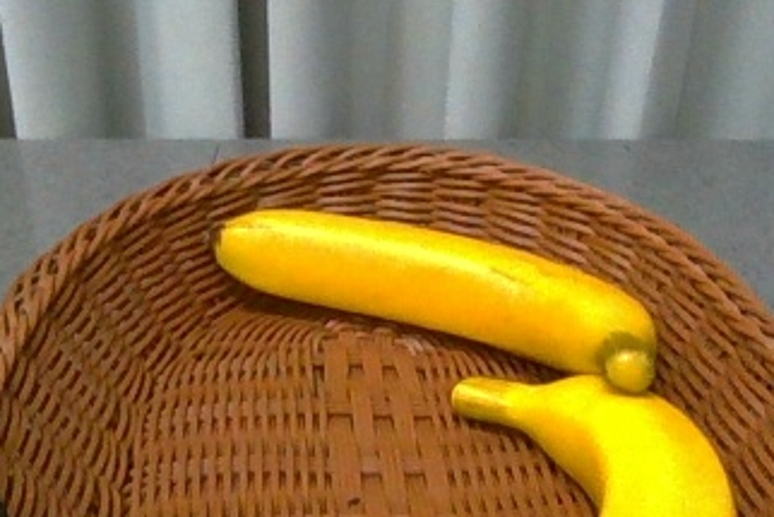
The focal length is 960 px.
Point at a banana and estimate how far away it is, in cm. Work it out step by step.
Position in the image: (513, 299)
Edge pixels: (427, 326), (452, 233)
Span in the image = √((452 - 427)² + (326 - 233)²) = 96 px
Real span ≈ 3.9 cm
Depth = focal length · real span / span in the image = 960 · 3.9 / 96 = 39.0 cm
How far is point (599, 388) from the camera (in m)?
0.317
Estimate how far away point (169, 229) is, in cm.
39.5
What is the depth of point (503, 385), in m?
0.345
